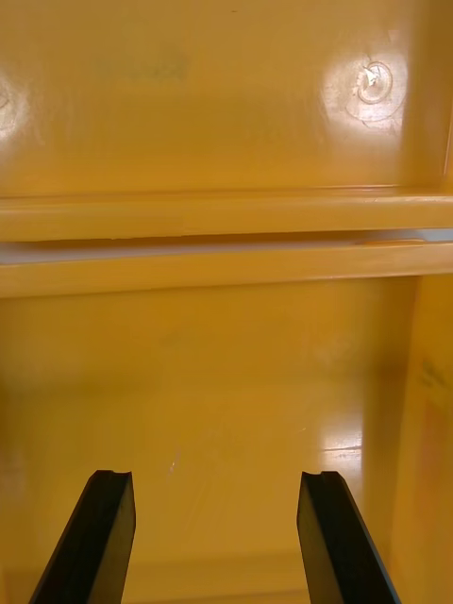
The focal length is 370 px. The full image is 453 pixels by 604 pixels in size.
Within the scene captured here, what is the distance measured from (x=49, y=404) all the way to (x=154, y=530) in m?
0.126

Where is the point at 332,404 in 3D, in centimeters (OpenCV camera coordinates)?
(8.0, 7.2, 25.9)

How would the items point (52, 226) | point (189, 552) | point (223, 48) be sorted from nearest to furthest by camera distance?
1. point (52, 226)
2. point (223, 48)
3. point (189, 552)

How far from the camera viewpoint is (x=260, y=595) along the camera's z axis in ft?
0.986

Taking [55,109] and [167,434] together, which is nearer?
[55,109]

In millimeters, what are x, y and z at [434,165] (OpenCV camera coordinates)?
(130, -82, 222)

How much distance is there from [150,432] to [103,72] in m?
0.222

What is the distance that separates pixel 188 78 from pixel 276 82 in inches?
1.92

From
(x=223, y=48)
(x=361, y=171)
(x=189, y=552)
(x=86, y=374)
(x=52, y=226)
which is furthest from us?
(x=189, y=552)

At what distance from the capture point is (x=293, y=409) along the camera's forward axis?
25.9 centimetres

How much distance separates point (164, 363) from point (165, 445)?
62mm

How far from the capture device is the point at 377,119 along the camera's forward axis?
21.2cm

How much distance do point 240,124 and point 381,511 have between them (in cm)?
29.7

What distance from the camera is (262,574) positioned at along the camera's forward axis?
295 millimetres

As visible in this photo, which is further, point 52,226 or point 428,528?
point 428,528

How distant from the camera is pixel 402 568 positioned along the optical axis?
0.284 m

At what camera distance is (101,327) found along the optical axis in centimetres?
23.5

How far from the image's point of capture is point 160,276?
165mm

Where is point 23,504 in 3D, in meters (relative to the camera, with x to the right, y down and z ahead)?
(-0.141, 0.147, 0.266)

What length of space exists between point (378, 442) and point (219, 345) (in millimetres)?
141

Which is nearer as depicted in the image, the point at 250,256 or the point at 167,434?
the point at 250,256

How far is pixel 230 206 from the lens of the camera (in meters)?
0.158

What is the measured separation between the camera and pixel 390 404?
0.262 metres
